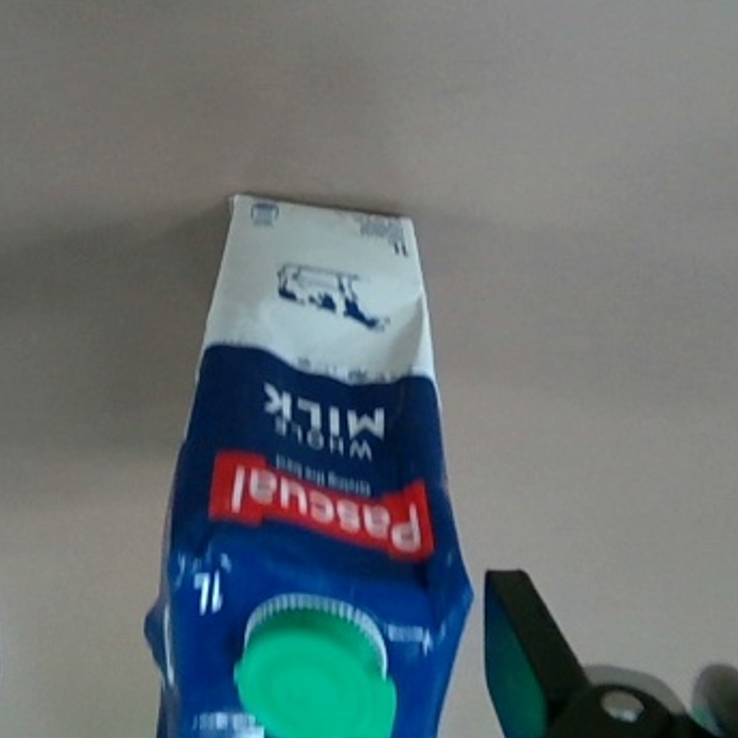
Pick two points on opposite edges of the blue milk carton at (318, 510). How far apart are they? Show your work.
Real size ≈ 6.8 cm
Edges: (173, 490), (456, 530)
Size in pixels = sqrt((456 - 173)^2 + (530 - 490)^2) = 286 px
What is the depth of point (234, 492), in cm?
19.5
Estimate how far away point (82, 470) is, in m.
0.41
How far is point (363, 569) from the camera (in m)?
0.19
